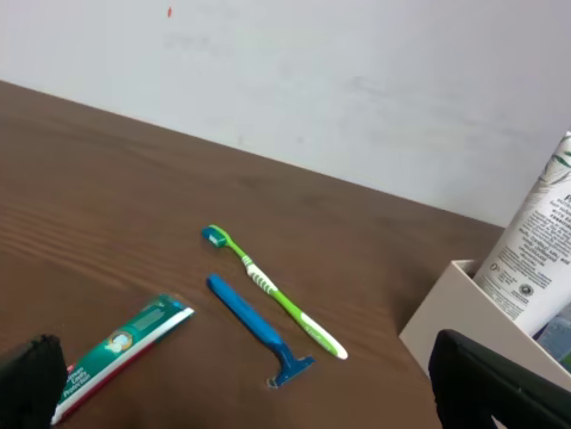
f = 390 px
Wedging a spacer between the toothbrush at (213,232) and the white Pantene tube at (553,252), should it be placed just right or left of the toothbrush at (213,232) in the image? right
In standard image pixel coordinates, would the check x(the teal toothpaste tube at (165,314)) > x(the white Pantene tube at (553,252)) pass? no
